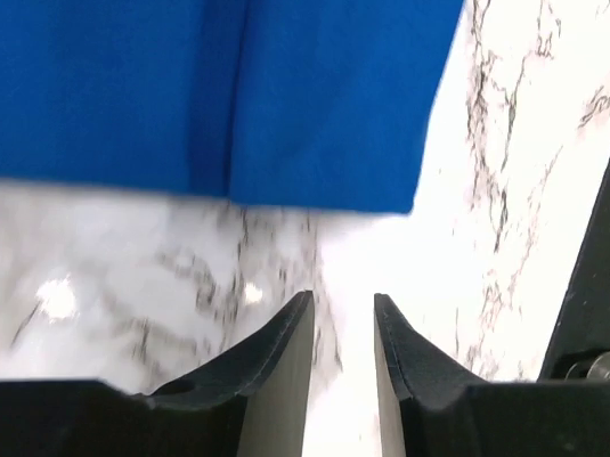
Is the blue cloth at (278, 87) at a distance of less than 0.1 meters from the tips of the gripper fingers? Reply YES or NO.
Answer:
YES
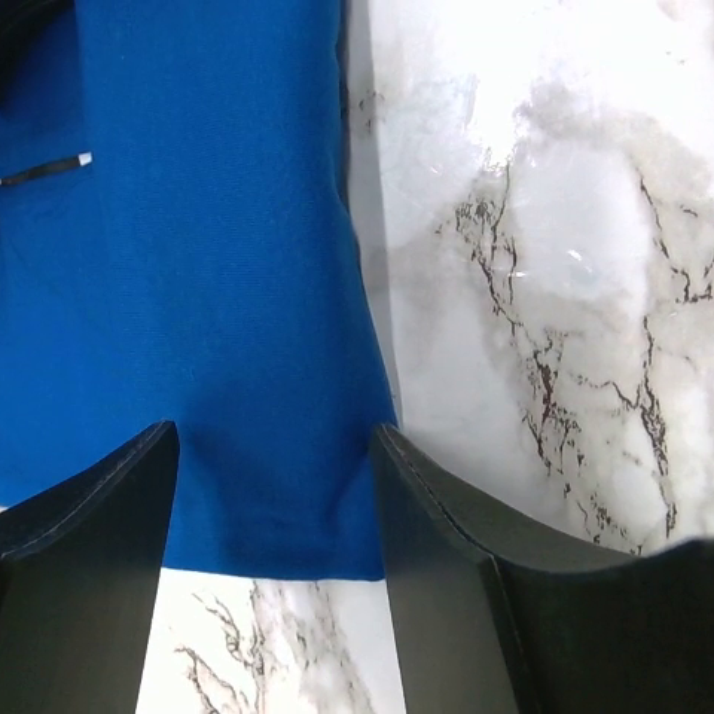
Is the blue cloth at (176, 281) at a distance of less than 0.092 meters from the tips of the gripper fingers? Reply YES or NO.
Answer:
YES
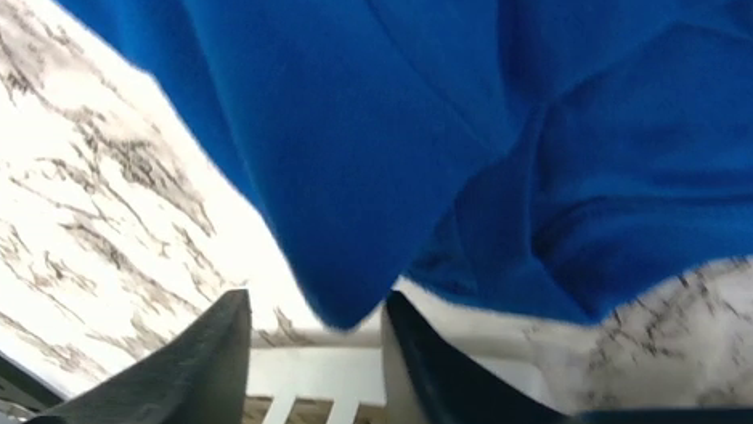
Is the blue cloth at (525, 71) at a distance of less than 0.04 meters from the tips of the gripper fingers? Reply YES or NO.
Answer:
NO
